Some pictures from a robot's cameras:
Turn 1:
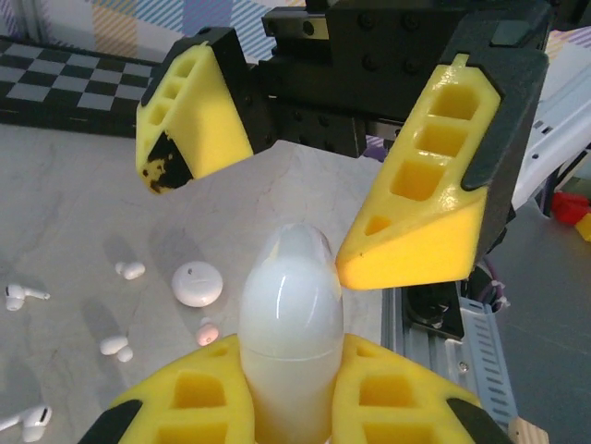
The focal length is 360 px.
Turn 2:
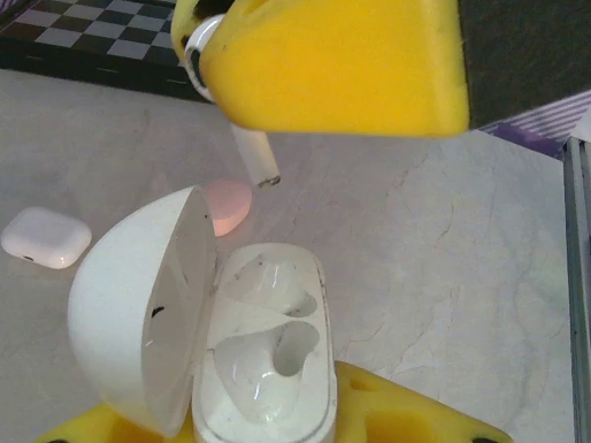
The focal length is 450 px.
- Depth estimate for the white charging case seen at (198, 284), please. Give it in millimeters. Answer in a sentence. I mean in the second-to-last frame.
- The white charging case seen at (198, 284) sits about 350 millimetres away.
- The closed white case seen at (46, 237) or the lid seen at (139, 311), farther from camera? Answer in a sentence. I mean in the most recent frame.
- The closed white case is further.
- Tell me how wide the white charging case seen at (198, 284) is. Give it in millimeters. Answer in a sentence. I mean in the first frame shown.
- I'd put it at 47 millimetres.
